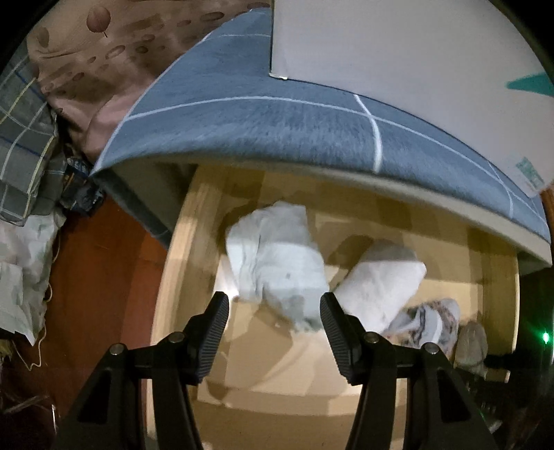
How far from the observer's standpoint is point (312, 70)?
8.7cm

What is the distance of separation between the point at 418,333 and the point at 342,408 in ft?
0.36

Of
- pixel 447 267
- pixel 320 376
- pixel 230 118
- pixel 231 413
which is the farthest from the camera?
pixel 447 267

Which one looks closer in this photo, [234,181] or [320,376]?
[320,376]

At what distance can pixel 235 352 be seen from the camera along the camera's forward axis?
0.17 meters

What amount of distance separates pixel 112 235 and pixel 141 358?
2.116 feet

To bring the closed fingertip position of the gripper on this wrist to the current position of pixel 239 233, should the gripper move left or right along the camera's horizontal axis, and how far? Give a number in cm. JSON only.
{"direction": "left", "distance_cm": 2.8}

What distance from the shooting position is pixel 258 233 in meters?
0.17

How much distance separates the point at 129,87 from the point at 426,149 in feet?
1.99

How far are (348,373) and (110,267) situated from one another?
669 mm

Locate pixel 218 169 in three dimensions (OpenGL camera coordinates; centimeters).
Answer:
(-4.5, 5.6, -16.3)

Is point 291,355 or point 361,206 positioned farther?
point 361,206

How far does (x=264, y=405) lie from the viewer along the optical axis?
0.16 meters

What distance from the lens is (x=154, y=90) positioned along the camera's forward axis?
0.298ft

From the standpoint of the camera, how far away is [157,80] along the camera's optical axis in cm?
9.6

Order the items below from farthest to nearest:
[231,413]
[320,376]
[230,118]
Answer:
[320,376]
[231,413]
[230,118]

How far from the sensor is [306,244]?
166 mm

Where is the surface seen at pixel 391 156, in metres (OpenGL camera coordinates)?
(0.047, 0.033, -0.072)

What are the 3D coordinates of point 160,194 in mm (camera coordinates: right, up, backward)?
(-82, 32, -136)

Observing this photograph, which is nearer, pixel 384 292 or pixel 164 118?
pixel 164 118

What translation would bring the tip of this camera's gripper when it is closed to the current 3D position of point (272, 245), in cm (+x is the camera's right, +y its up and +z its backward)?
(-0.1, 2.9, -2.8)

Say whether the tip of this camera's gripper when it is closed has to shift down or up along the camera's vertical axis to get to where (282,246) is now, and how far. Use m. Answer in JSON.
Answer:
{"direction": "up", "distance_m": 0.028}

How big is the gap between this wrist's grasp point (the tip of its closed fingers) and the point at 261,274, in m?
0.03

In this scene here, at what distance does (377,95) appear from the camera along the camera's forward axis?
0.301 feet

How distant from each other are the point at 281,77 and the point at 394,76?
6.4cm

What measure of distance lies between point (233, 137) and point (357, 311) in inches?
5.83

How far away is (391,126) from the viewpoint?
7.7cm
